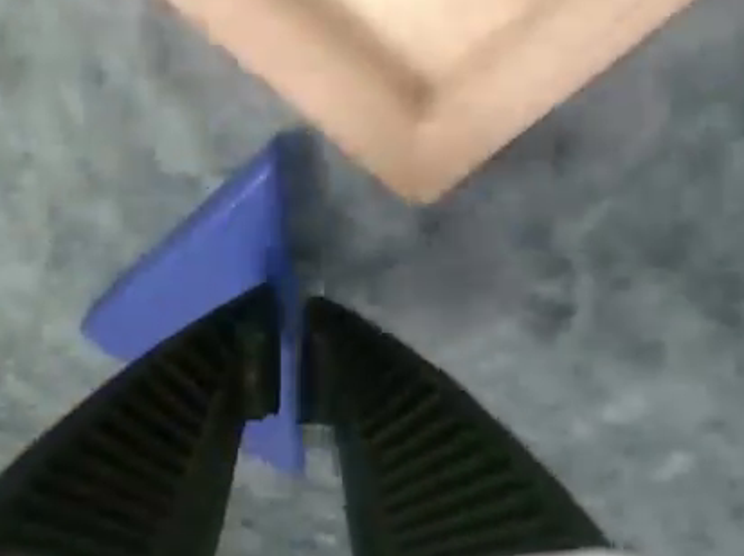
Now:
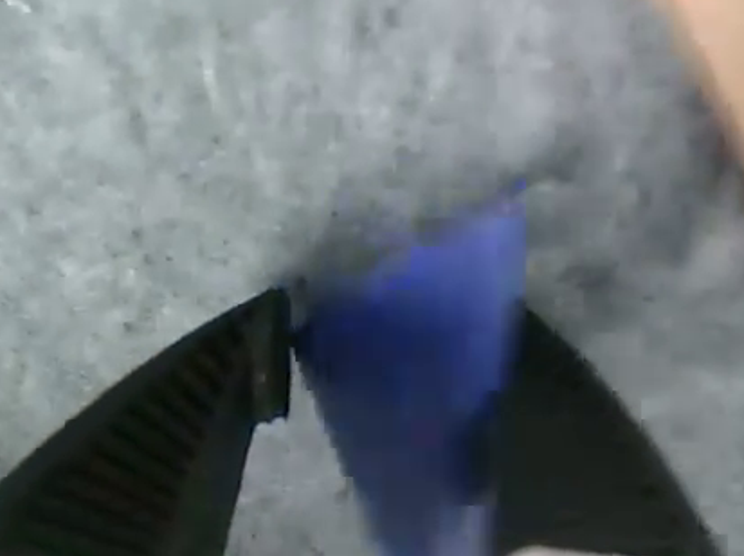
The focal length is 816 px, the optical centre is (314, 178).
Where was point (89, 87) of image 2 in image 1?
out of view
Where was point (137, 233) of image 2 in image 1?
out of view
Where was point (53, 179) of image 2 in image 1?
out of view
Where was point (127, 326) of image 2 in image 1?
out of view
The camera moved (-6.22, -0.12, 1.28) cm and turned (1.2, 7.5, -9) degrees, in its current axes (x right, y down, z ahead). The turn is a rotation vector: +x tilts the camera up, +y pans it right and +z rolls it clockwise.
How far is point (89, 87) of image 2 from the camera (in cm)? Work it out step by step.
Match in image 1: out of view, so can't triangulate
Estimated depth ≈ 10.6 cm
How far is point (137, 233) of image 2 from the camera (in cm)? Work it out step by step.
Match in image 1: out of view, so can't triangulate
Estimated depth ≈ 11.7 cm
